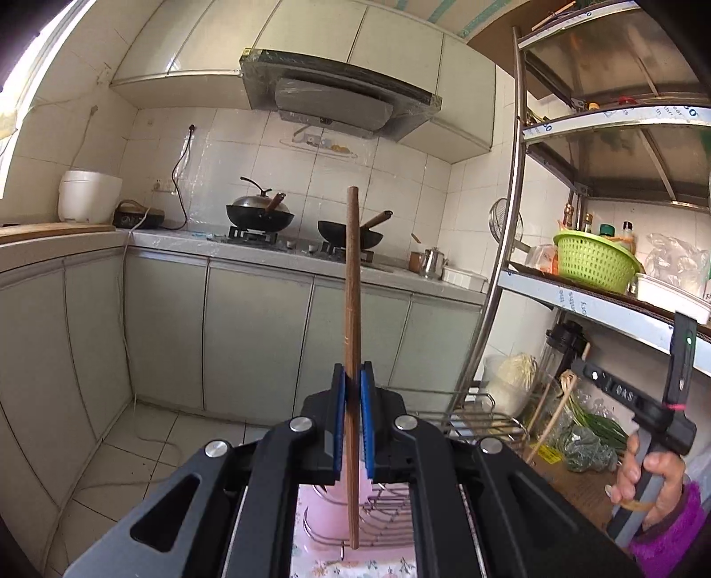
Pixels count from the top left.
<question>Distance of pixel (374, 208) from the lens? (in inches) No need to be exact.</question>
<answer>59 in.</answer>
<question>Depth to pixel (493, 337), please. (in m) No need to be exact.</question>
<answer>1.07 m.</answer>
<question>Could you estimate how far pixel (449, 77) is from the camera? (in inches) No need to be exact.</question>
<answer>39 in.</answer>
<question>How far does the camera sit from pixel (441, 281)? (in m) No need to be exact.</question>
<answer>1.25 m.</answer>
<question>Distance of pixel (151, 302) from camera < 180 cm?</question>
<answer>Yep.</answer>
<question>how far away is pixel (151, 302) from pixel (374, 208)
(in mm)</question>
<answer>1237 mm.</answer>
